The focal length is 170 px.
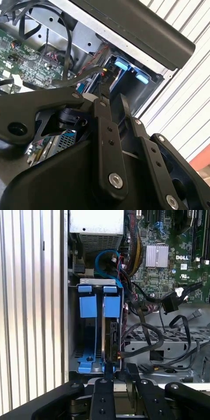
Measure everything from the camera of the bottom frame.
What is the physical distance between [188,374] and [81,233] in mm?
254

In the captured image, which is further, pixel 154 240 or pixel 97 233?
pixel 154 240

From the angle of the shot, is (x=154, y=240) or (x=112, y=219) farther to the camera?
(x=154, y=240)

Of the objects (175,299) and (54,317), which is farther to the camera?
(54,317)

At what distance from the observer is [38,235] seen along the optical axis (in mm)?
358

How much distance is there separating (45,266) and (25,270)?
4.2cm

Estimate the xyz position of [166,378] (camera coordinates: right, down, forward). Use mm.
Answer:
(93, 96, 258)

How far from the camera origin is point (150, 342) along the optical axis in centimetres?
27.7

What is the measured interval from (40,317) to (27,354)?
0.287ft

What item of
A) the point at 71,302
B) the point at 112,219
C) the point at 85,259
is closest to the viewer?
the point at 112,219

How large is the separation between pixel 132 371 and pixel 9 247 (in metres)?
0.358

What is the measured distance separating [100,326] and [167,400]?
0.167 meters

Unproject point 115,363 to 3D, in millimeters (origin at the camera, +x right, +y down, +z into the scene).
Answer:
(14, 63, 228)

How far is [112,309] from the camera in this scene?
0.219m

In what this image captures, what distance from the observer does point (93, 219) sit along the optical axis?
0.197 meters

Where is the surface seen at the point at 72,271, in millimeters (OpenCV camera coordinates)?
(-41, -56, 222)

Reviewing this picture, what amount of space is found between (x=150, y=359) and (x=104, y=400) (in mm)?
215

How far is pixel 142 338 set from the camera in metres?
0.306

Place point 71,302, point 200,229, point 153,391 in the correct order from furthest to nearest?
point 200,229
point 71,302
point 153,391

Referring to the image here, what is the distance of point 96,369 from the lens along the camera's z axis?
0.761 ft

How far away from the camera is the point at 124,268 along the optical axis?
291 mm

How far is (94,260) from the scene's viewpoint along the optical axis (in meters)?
0.286

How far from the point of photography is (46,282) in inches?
14.51
